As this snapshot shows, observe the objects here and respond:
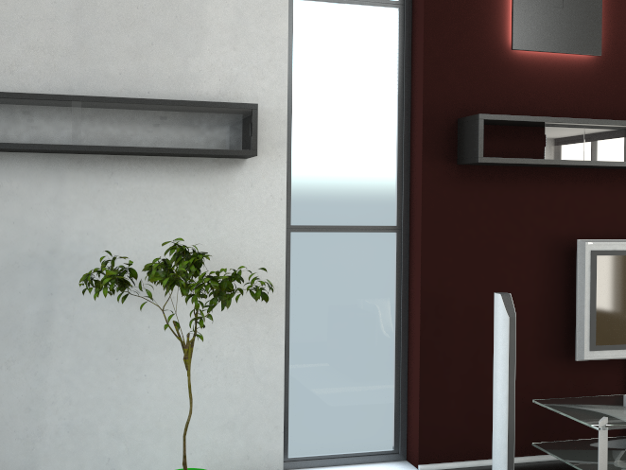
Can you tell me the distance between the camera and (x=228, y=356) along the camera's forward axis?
5.11 meters

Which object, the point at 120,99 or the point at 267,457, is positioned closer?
the point at 120,99

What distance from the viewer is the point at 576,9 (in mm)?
5613

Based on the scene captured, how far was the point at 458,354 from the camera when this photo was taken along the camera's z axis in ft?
18.1

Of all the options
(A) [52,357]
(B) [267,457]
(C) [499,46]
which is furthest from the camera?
(C) [499,46]

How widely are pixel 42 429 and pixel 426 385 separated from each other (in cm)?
237

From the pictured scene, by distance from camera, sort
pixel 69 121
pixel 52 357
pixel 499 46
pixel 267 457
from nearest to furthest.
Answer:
pixel 69 121, pixel 52 357, pixel 267 457, pixel 499 46

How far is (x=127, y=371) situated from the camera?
4.94m

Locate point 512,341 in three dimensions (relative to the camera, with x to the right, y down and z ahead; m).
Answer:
(1.23, 0.66, 5.19)

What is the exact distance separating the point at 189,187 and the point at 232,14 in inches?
42.5

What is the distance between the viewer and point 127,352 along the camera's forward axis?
16.2 ft

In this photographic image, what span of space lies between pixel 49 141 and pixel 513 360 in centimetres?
303

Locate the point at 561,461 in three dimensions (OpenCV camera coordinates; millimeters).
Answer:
(1667, 1522, 5669)

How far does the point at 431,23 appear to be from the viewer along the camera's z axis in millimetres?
5388

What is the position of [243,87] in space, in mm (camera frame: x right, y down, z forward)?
(-422, -897, 5072)

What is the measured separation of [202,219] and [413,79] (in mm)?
1704

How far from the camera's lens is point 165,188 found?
4967 mm

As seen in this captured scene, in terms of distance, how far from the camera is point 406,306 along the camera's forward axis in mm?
5625

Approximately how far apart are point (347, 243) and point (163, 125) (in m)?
1.52

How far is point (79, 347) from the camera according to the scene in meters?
4.87

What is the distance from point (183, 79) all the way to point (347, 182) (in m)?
1.27

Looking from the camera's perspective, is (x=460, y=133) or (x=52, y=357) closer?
(x=52, y=357)

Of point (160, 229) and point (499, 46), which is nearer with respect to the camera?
point (160, 229)
